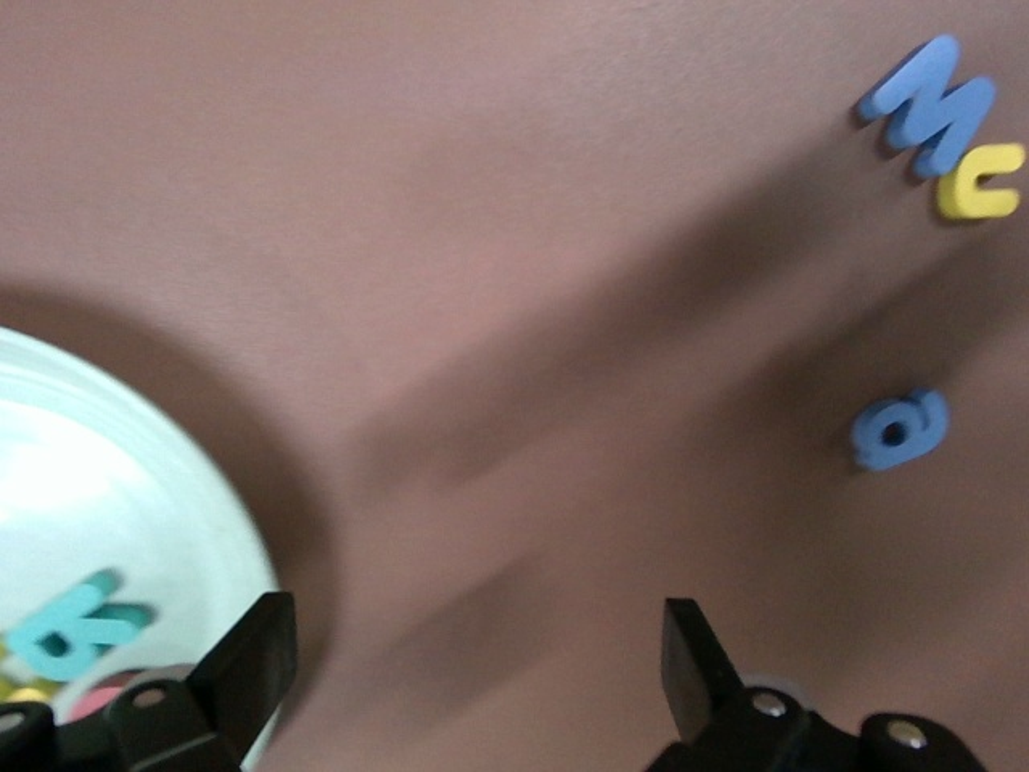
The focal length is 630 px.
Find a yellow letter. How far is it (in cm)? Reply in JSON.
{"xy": [962, 200], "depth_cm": 21.2}
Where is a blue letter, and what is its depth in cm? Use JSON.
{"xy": [938, 119], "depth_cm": 20.5}
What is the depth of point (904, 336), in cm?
22.8
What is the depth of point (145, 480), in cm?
19.8
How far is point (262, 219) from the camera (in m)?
0.19
